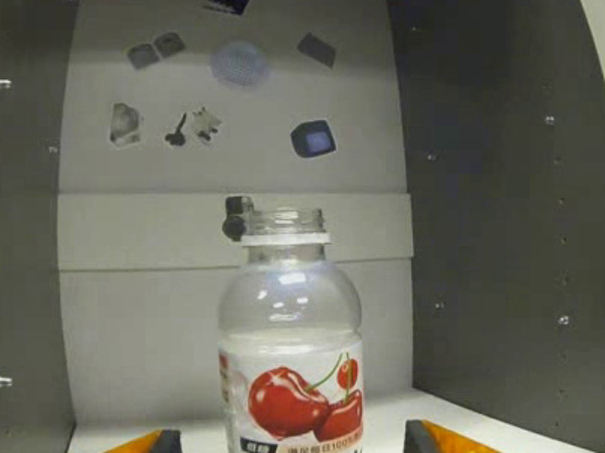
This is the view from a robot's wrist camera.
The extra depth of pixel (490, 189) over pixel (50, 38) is 3.3 inches.
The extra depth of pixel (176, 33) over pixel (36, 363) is 7.2 inches.
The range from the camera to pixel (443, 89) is 17.7 inches.
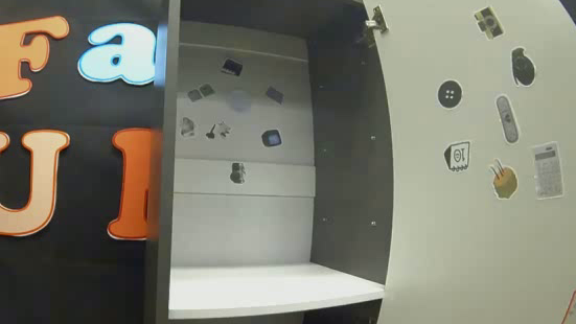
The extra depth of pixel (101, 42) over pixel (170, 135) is 16.7 inches.
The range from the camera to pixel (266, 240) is 28.1 inches.
